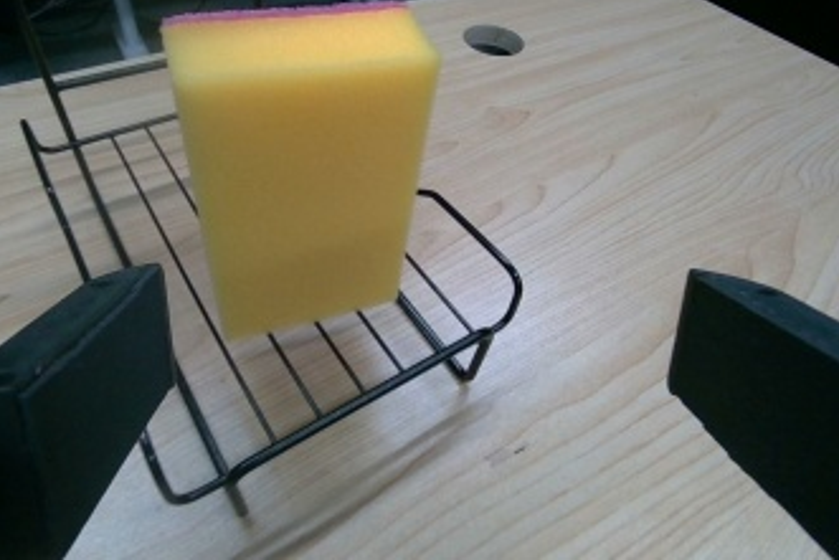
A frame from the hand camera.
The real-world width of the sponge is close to 6.8 centimeters.
